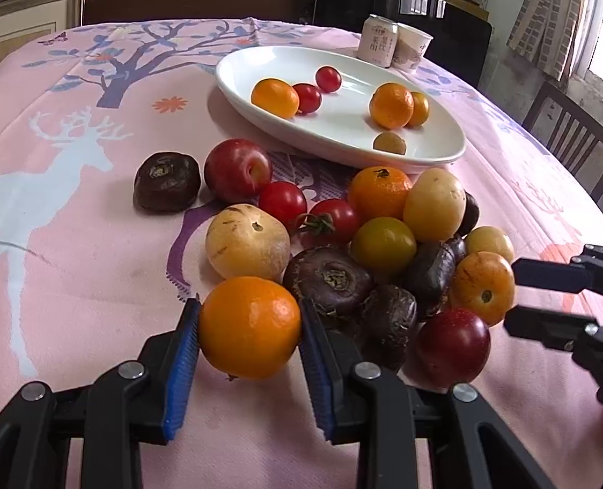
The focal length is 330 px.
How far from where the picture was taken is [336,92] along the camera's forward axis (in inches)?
13.86

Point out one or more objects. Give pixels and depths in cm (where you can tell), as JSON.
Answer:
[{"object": "counter", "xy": [1, 282], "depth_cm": 11.7}, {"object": "white oval plate", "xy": [441, 153]}]

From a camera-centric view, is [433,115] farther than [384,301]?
Yes

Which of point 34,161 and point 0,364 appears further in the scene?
point 34,161

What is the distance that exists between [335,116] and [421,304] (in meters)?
0.220

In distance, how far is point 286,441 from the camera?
0.116m

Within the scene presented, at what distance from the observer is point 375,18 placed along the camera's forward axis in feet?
1.533

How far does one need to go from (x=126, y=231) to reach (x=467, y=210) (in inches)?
8.48

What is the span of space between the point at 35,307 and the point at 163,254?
0.245 feet

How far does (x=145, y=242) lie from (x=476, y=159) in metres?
0.346

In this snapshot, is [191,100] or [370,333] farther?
[191,100]

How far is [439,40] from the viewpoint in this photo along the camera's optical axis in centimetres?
120.8

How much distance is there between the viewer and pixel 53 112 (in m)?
0.226

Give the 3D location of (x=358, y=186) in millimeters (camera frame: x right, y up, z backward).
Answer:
(36, 36, -203)

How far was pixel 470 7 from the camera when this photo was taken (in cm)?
116.4

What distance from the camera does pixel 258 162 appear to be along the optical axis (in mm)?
189

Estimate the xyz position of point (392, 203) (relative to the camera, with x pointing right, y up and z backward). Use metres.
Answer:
(0.055, 0.024, -0.192)

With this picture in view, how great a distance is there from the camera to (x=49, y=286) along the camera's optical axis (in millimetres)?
128
